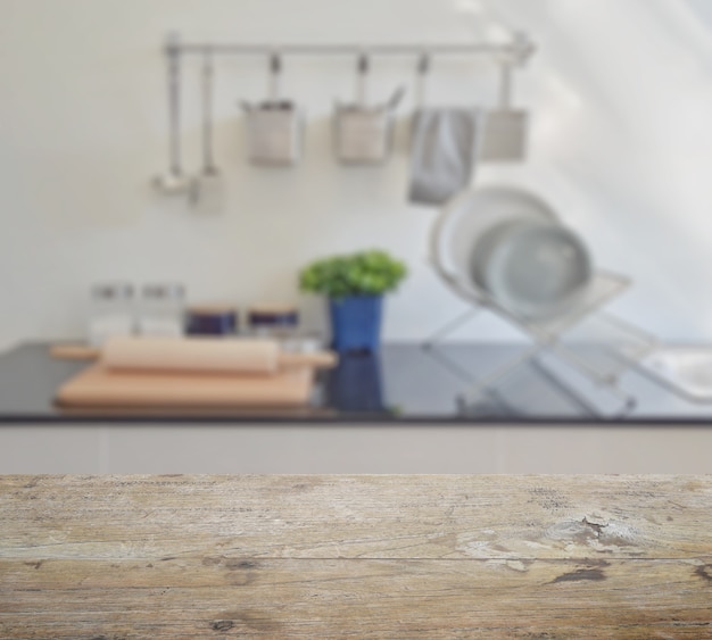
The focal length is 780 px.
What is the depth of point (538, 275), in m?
1.384
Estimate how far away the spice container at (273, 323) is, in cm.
166.2
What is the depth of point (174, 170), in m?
1.731
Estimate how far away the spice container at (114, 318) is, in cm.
164.3
